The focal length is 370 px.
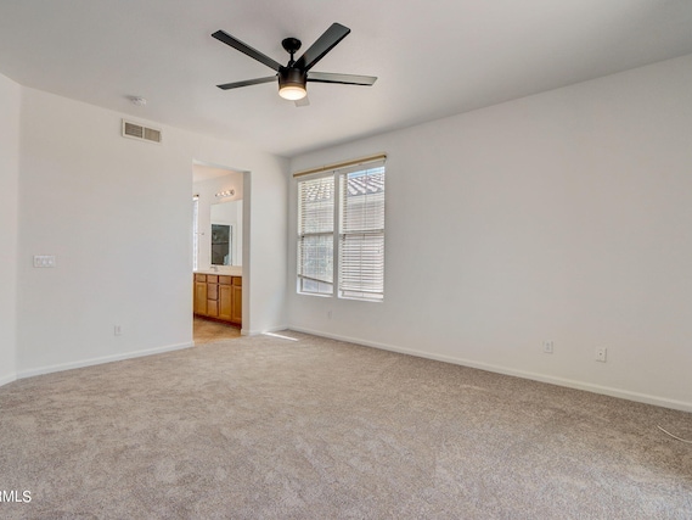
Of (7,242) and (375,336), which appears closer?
(7,242)

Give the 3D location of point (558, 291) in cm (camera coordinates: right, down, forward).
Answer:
(199, 30, 356)

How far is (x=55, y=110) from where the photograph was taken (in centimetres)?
358

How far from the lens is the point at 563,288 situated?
11.6ft

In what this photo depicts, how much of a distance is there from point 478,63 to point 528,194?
1362mm

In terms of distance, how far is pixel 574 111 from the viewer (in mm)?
3465

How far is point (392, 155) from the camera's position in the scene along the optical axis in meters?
4.72

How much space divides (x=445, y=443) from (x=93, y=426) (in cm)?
234

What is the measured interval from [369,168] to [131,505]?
422 cm

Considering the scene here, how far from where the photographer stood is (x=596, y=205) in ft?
11.0

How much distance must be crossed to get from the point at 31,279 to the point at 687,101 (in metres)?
5.86

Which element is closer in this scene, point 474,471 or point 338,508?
point 338,508

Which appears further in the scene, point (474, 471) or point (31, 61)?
point (31, 61)

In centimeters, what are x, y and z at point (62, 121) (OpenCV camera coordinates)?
(-284, -139, 363)

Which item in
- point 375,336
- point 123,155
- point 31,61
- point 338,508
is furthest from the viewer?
point 375,336

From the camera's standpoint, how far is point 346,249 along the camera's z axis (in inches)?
206

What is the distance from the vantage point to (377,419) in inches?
106

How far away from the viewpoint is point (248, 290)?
546 cm

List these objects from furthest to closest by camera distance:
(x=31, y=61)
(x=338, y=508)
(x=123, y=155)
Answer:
(x=123, y=155) > (x=31, y=61) > (x=338, y=508)

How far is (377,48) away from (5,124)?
3.33 m

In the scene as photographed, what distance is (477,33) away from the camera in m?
2.64

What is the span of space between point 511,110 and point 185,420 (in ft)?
13.3

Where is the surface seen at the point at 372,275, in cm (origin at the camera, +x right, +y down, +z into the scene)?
(35, 21, 497)
